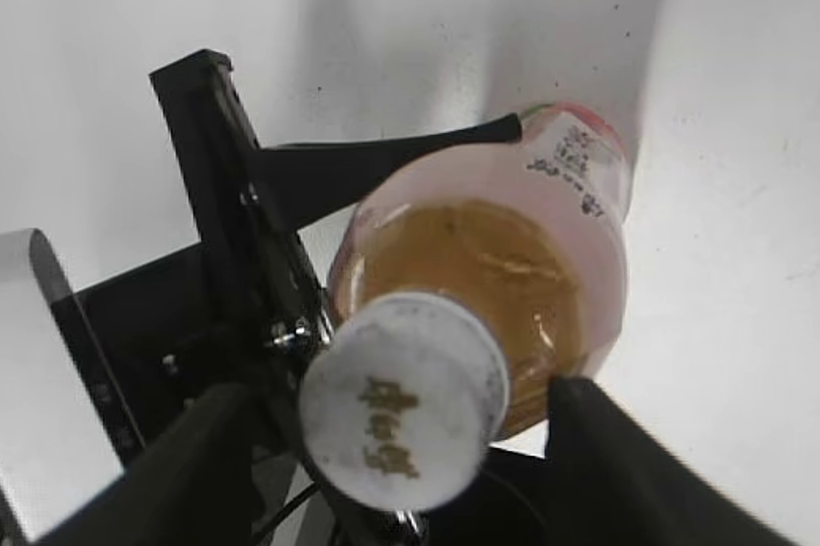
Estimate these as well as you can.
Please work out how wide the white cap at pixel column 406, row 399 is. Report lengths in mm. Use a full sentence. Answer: The width of the white cap at pixel column 406, row 399 is 26 mm.
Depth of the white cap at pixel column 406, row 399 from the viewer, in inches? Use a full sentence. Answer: The white cap at pixel column 406, row 399 lies at roughly 4.0 in from the camera.
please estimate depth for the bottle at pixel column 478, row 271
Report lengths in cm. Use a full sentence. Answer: The bottle at pixel column 478, row 271 sits 13.2 cm from the camera.
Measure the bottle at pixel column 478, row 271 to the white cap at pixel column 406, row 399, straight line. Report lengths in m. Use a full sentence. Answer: The white cap at pixel column 406, row 399 lies at a distance from the bottle at pixel column 478, row 271 of about 0.036 m.
